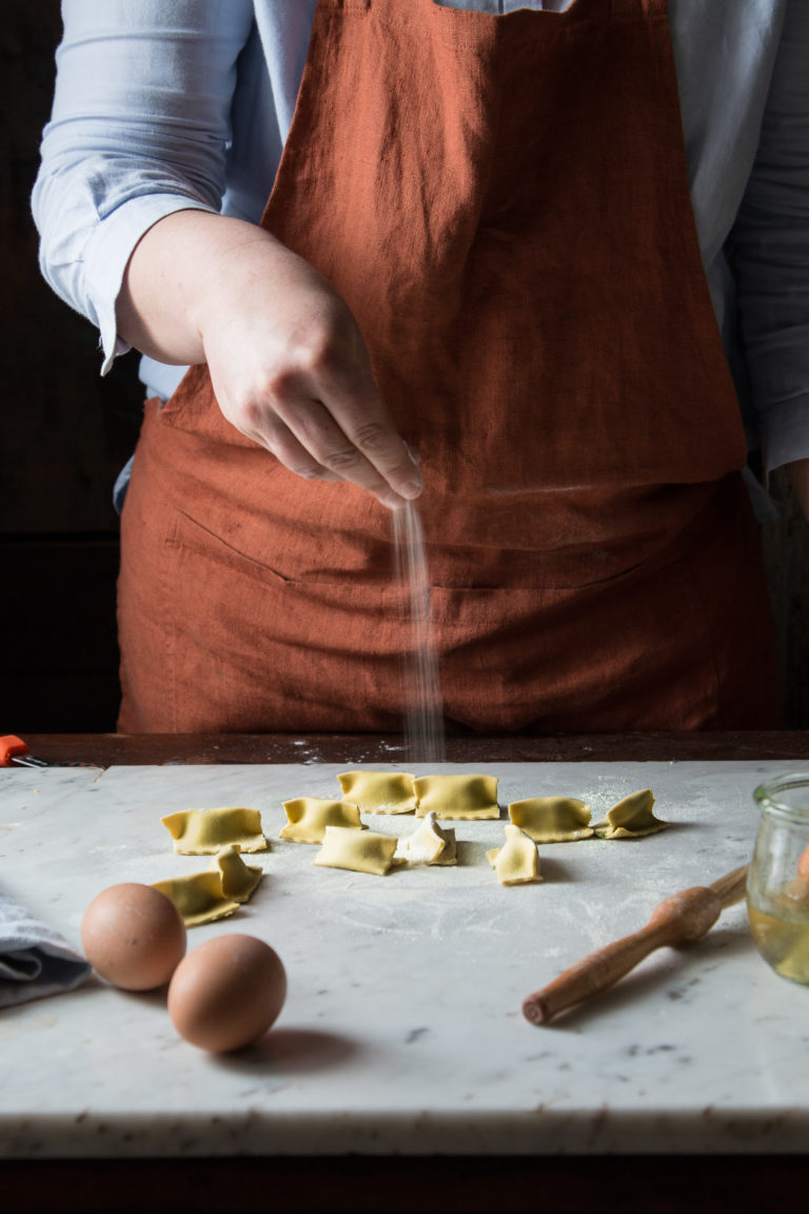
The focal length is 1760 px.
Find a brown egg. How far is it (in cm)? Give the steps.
Pixel: (227, 992)
Opposite edges: (181, 1036), (273, 950)
Apparent span = √((273 - 181)² + (1036 - 950)²) = 126 px
Physical span ≈ 5.1 cm
Depth = focal length · physical span / apparent span = 1760 · 5.1 / 126 = 71.2 cm
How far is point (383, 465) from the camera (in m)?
0.93
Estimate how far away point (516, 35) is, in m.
1.00
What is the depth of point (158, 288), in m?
0.97
